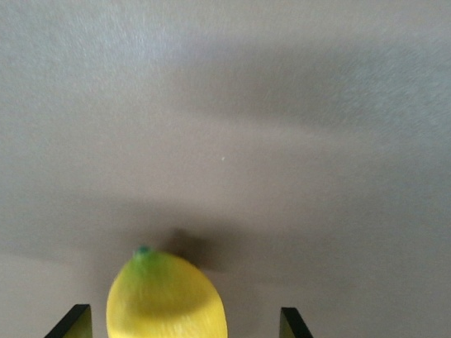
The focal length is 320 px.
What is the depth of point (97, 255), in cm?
18.6
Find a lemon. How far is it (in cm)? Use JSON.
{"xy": [166, 318], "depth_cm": 13.4}
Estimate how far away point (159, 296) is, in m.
0.138
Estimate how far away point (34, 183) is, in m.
0.171
